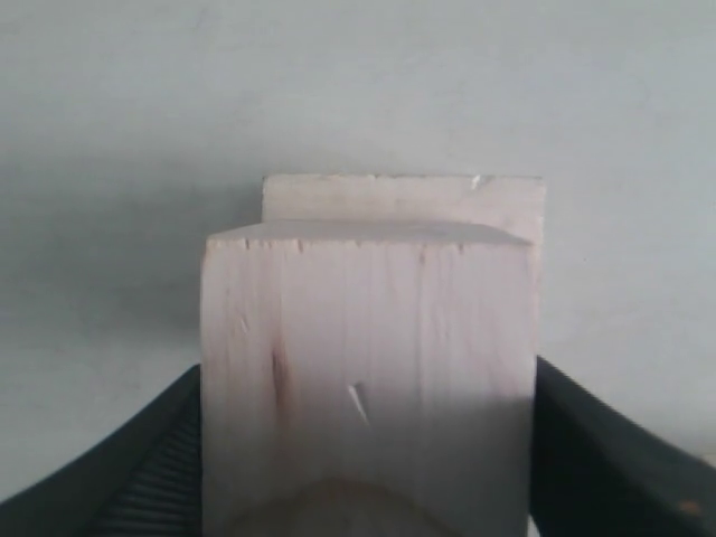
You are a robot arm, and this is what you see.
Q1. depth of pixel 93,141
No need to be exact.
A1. 24 cm

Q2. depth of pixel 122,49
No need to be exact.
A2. 23 cm

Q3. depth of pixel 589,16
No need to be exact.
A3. 22 cm

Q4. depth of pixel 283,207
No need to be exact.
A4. 16 cm

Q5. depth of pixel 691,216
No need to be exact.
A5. 22 cm

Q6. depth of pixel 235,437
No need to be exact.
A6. 9 cm

